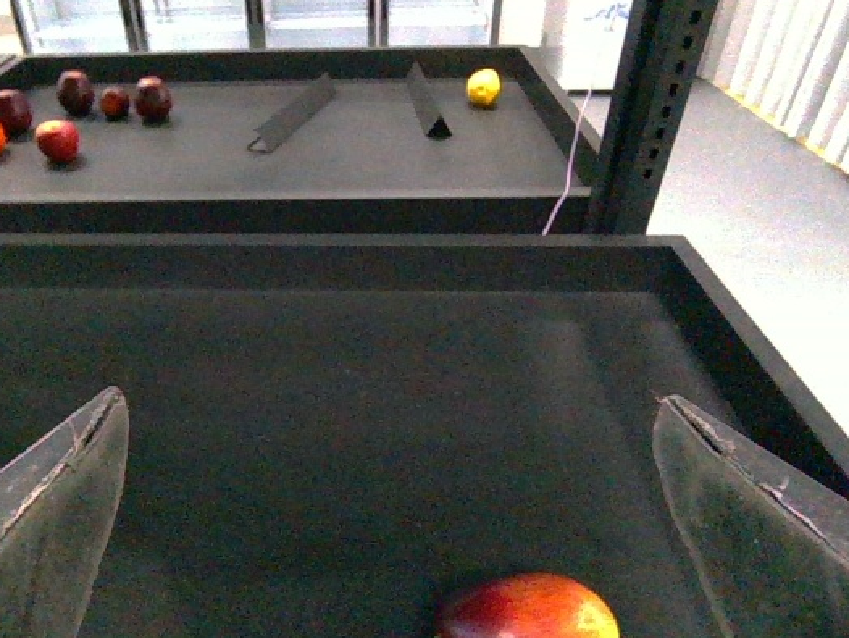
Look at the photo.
The red apple at (525, 612) — depth? (Unit: millimeters) A rough figure will do. Answer in JSON. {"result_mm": 397}
Please tell me how far I should go up or down in the gripper's own frame to center on the red apple at (525, 612). (Unit: millimeters) A rough figure will do. Answer in JSON. Positive means down. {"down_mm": 313}
To get my fingers lined up with the red apple at (525, 612), which way and how far do I move sideways? (Unit: millimeters) A rough figure will do. Answer in JSON. Count right as positive. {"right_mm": 108}
